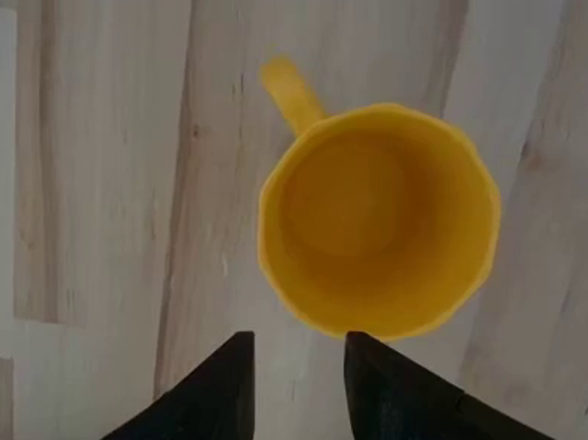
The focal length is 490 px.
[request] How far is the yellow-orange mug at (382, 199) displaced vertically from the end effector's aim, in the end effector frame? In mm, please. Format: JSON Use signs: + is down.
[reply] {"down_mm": -3}
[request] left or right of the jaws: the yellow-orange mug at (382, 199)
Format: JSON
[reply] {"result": "right"}
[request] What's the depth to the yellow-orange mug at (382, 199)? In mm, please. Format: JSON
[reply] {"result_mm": 266}
